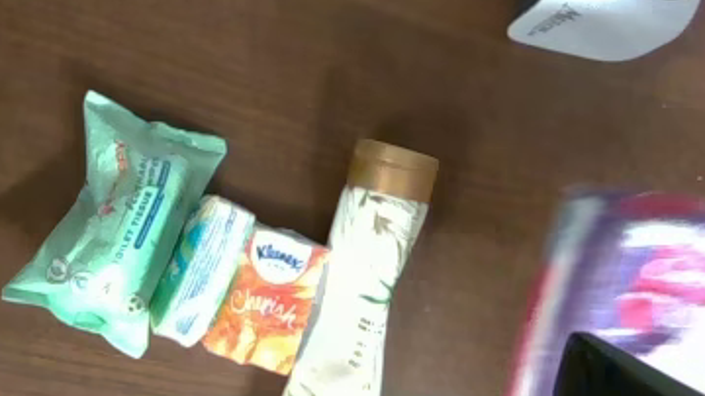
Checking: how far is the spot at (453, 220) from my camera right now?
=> Approx. 414 mm.
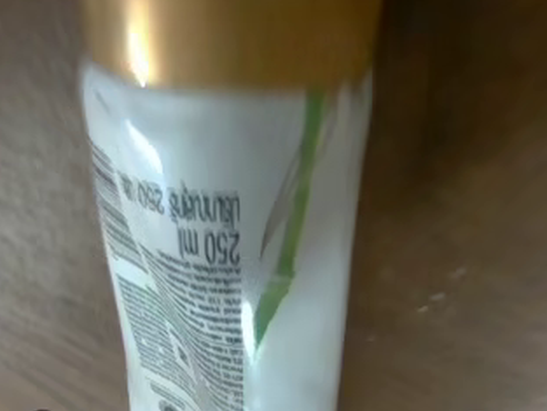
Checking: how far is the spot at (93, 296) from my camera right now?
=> Approx. 165 mm.
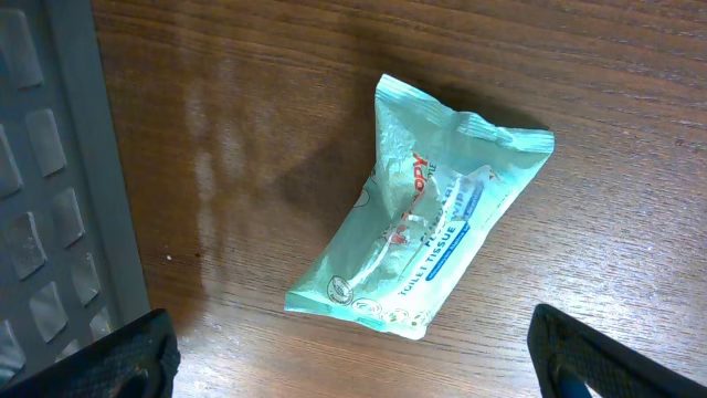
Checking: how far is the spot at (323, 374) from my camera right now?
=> Approx. 260 mm.
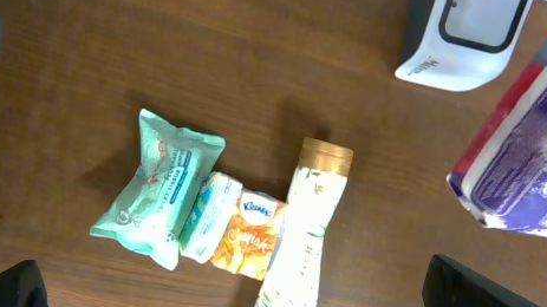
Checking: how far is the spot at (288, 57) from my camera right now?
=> Approx. 394 mm.
